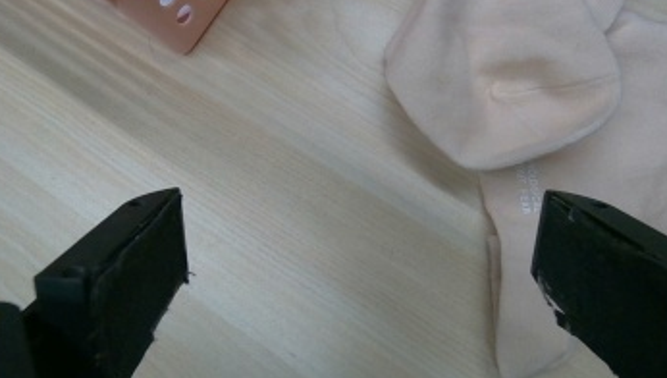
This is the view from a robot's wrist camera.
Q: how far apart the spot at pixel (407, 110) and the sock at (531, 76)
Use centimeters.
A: 5.4 centimeters
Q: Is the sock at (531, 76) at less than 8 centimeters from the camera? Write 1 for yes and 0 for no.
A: 0
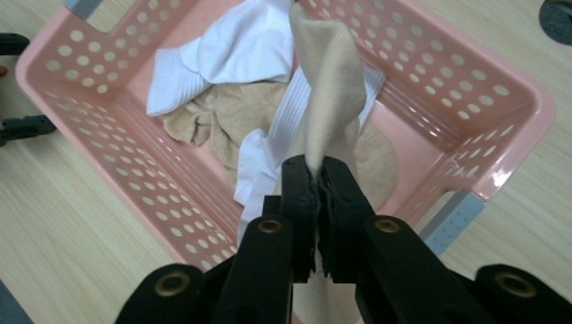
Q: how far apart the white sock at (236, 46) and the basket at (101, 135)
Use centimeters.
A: 13.1 centimeters
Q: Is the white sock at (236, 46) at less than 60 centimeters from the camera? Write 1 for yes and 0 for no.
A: 1
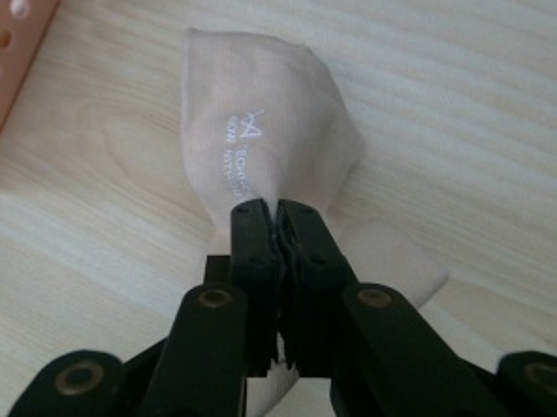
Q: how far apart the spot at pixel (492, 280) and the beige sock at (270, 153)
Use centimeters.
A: 11.2 centimeters
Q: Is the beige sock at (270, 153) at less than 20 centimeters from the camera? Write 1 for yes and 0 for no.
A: 1
